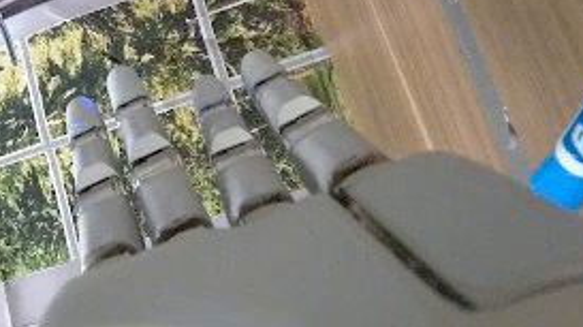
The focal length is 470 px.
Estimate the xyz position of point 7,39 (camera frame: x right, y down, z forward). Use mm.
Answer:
(-303, -123, 448)

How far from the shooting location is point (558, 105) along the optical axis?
22.7cm

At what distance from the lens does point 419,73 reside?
1.092 feet

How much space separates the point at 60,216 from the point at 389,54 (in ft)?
1.13

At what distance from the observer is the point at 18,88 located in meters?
0.45

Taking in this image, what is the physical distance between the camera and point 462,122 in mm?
308

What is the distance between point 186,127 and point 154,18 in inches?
4.44

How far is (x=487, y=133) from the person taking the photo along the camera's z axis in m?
0.29

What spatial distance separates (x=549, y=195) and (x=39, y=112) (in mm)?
429

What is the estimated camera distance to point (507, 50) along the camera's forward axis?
240 millimetres

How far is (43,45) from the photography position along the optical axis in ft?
1.49

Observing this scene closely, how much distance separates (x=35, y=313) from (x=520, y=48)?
468mm

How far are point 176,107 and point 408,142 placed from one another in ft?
0.71

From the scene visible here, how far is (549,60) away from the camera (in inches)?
8.60

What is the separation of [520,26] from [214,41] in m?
0.32

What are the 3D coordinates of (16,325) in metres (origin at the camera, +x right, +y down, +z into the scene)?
(-0.289, 0.166, 0.465)

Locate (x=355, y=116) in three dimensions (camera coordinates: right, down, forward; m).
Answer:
(0.055, -0.044, 0.513)

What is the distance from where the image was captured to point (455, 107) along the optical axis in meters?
0.31
